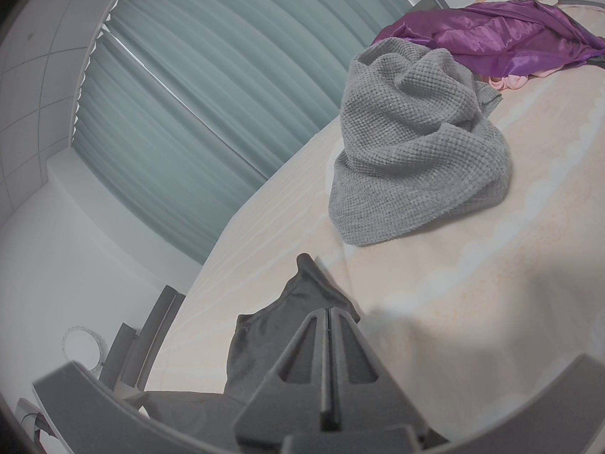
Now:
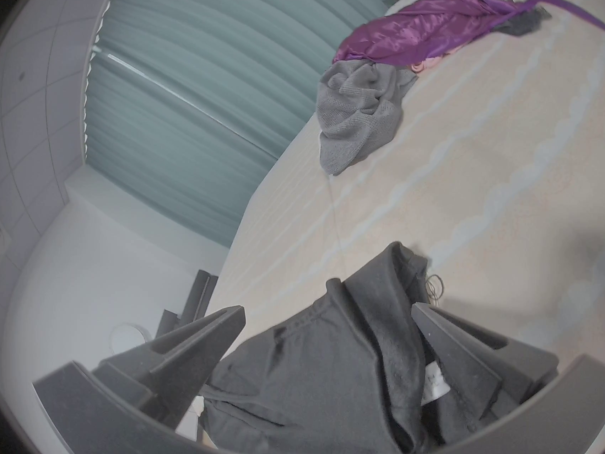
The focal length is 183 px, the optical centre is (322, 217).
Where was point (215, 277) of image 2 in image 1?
[182, 296]
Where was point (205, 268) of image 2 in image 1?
[173, 284]
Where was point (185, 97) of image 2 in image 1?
[180, 96]
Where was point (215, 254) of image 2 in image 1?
[187, 270]
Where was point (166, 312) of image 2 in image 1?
[124, 326]
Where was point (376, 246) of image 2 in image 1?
out of view
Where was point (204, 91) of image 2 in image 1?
[201, 93]
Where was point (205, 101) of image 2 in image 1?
[200, 104]
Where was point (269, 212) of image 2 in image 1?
[240, 256]
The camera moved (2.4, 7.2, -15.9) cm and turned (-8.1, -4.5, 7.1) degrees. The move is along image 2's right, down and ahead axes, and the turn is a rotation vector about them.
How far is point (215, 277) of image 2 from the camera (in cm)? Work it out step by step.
Match in image 1: (182, 296)
Lens distortion: too large to triangulate
Estimated depth ≈ 214.3 cm
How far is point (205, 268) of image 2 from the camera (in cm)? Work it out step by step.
Match in image 1: (173, 284)
Lens distortion: too large to triangulate
Estimated depth ≈ 215.7 cm
